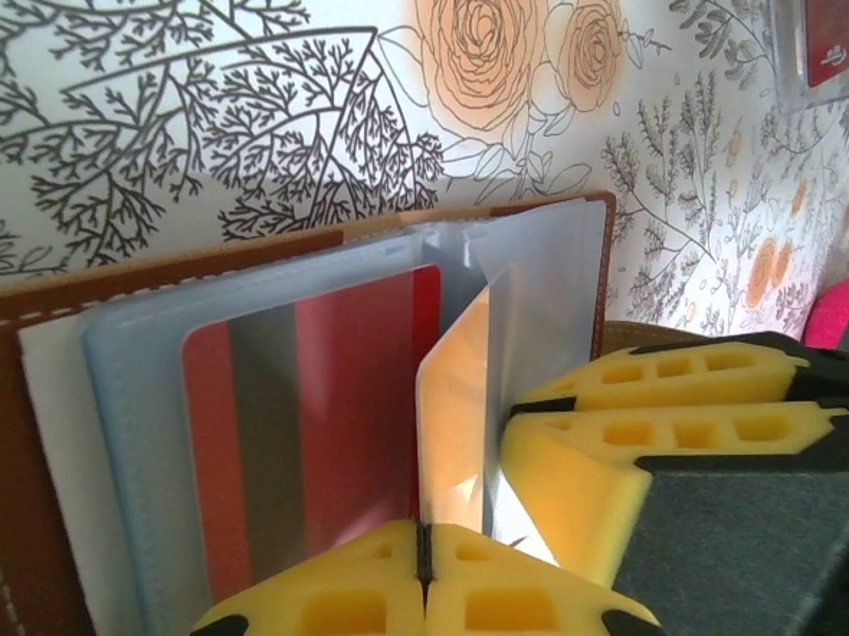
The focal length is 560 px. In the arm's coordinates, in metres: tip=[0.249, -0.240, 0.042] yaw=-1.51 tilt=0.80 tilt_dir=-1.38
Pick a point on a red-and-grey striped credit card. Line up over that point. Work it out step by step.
Red-and-grey striped credit card: at (308, 418)
Spot straight below the gripper: (366, 513)
Error right in the picture ≈ -0.011 m
Error up in the picture ≈ 0.025 m
Picture right, in the arm's axes = (cos(yaw), sin(yaw)) = (cos(-1.51), sin(-1.51)) = (0.061, -0.998)
Picture up, in the arm's axes = (-sin(yaw), cos(yaw)) = (0.998, 0.061)
Move = error right × picture right + error up × picture up = -0.011 × (0.061, -0.998) + 0.025 × (0.998, 0.061) = (0.024, 0.013) m
Goal = tip + move = (0.249, -0.240) + (0.024, 0.013) = (0.273, -0.227) m
Distance to move = √(0.024² + 0.013²) = 0.027 m
Lined up before moving (within 0.02 m)? 0.027 ≥ 0.02, so no
